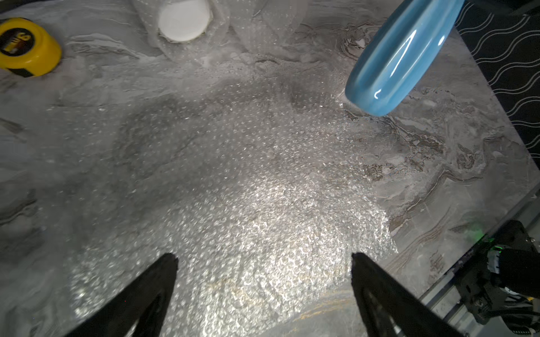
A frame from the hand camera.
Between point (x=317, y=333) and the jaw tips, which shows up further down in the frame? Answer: point (x=317, y=333)
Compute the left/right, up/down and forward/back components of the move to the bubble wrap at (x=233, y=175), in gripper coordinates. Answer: 4.6 centimeters to the left; 4.4 centimeters down; 15.9 centimeters forward
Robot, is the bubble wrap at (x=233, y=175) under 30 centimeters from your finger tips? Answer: yes
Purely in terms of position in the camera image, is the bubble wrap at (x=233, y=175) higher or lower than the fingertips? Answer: higher
